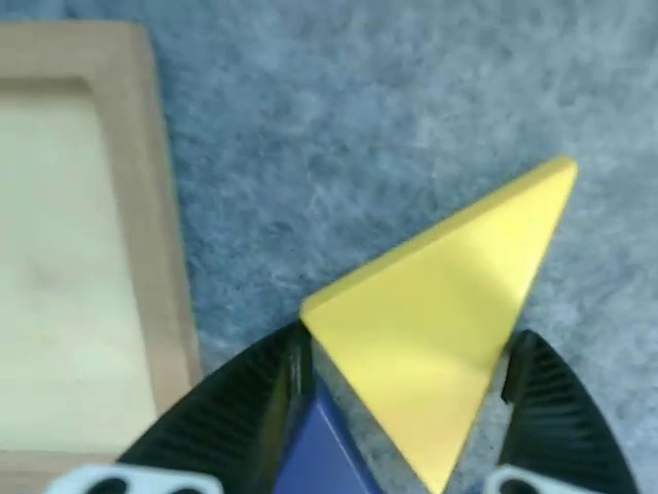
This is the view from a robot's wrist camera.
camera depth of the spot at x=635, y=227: 4.3 inches
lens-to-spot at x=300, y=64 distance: 3.8 inches
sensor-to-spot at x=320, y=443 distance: 4.9 inches
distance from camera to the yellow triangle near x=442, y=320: 4.4 inches
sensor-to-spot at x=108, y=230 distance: 4.3 inches
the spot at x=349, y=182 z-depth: 4.2 inches
